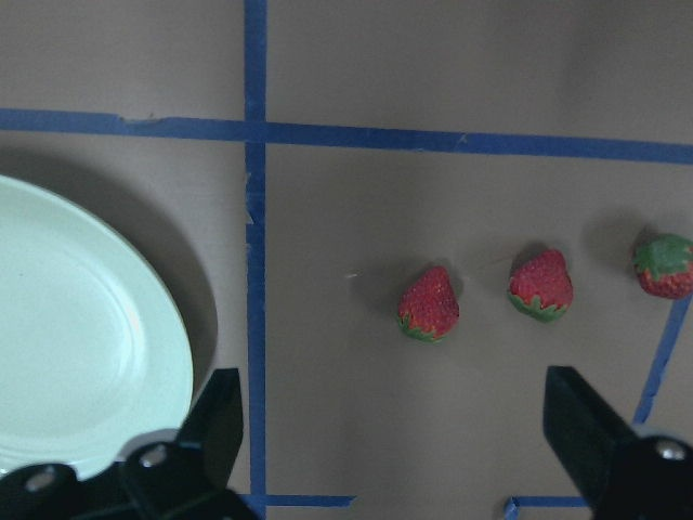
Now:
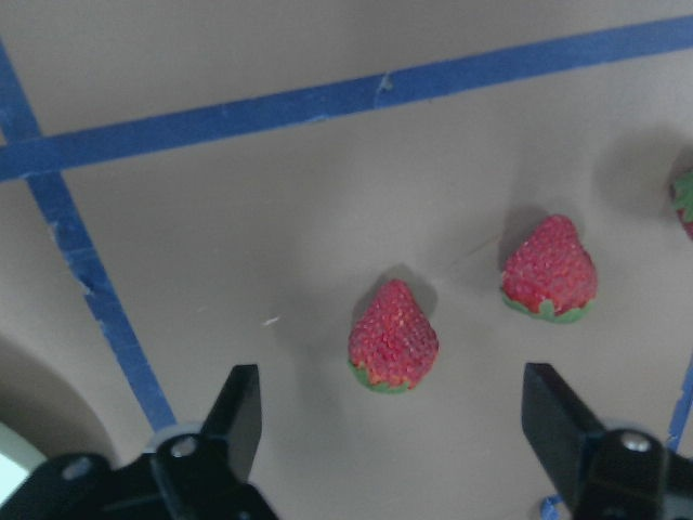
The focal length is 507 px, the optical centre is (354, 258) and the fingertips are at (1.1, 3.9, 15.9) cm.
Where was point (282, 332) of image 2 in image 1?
[356, 284]
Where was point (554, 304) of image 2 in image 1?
[541, 300]
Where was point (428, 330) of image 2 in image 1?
[454, 302]
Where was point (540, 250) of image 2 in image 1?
[538, 266]
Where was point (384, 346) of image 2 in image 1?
[425, 301]
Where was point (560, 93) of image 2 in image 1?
[568, 171]
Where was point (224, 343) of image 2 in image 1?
[317, 283]
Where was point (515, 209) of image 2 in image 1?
[527, 240]
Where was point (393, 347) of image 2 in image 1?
[430, 303]
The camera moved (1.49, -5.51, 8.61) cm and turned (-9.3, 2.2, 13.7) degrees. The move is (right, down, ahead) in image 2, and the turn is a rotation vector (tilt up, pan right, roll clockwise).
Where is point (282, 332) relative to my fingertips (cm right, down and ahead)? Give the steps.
In image 1: (356, 284)
Lens distortion: small
Without the rotation = (356, 284) rotated by (9.3, -2.2, -13.7) degrees = (333, 203)
Disparity in y = 203 - 332 = -129 px
Pixels from centre = 203 - 258 = -55 px
Depth = (focal length × move down - pixels from centre × move ahead) / disparity = (507 × (-5.51) - (-55) × 8.61) / (-129) = (-2793.57 - (-473.55)) / (-129) = -2320.02 / (-129) = 18.0 cm
Right of the camera = (x - centre x) × depth / focal length = (282 - 354) × 18.0 / 507 = -2.6 cm
Down from the camera = (y - centre y) × depth / focal length = (332 - 258) × 18.0 / 507 = 2.6 cm
From the fingertips = (right, down, depth) - fingertips = (-2.6, 2.6, 18.0) - (1.1, 3.9, 15.9) = (-3.7, -1.3, 2.1) cm
Between the fingers? no
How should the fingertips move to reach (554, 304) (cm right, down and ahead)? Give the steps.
In image 1: (541, 300)
Lens distortion: small
Without the rotation = (541, 300) rotated by (9.3, -2.2, -13.7) degrees = (515, 175)
Disparity in y = 175 - 304 = -129 px
Pixels from centre = 175 - 258 = -83 px
Depth = (focal length × move down - pixels from centre × move ahead) / disparity = (507 × (-5.51) - (-83) × 8.61) / (-129) = (-2793.57 - (-714.63)) / (-129) = -2078.94 / (-129) = 16.1 cm
Right of the camera = (x - centre x) × depth / focal length = (554 - 354) × 16.1 / 507 = 6.4 cm
Down from the camera = (y - centre y) × depth / focal length = (304 - 258) × 16.1 / 507 = 1.5 cm
From the fingertips = (right, down, depth) - fingertips = (6.4, 1.5, 16.1) - (1.1, 3.9, 15.9) = (5.3, -2.4, 0.2) cm
Between the fingers? no
